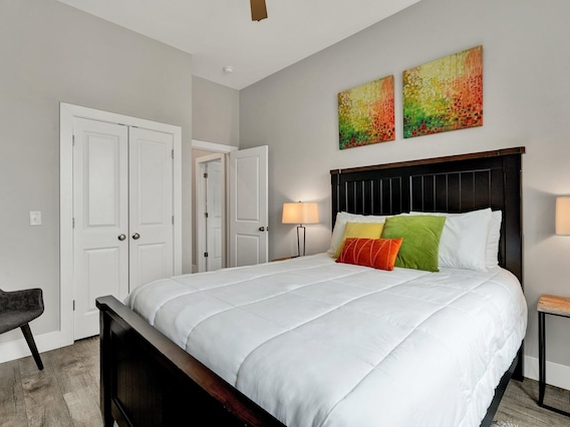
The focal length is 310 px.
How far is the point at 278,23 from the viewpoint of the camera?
10.2 feet

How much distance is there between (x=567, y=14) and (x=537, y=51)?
0.82 feet

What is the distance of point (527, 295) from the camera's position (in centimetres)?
228

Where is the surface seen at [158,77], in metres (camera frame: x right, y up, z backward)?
(-1.41, 1.51, -3.50)

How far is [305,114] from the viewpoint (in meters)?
3.86

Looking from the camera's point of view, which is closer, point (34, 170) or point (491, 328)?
point (491, 328)

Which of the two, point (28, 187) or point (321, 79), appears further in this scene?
point (321, 79)

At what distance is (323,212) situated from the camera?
366cm

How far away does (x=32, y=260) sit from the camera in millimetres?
2681

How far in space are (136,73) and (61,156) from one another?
3.90 feet

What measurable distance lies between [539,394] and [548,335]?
452 mm

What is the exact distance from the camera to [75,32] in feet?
9.58

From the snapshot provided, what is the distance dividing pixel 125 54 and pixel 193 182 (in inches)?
111

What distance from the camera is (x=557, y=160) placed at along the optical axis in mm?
2144

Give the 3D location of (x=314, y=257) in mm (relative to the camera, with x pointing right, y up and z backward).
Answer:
(270, -397, -2861)

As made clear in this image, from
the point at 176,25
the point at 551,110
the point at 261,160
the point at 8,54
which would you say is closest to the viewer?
the point at 551,110

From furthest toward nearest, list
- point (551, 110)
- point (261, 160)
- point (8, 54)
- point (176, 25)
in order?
point (261, 160)
point (176, 25)
point (8, 54)
point (551, 110)

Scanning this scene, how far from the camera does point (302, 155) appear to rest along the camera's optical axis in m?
3.90

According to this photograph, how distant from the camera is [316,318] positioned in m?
1.18

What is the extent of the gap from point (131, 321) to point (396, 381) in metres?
1.12

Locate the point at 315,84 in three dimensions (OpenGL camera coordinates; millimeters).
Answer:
(365, 1535, -3741)

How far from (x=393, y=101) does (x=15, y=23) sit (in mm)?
3337

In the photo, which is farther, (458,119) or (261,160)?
(261,160)
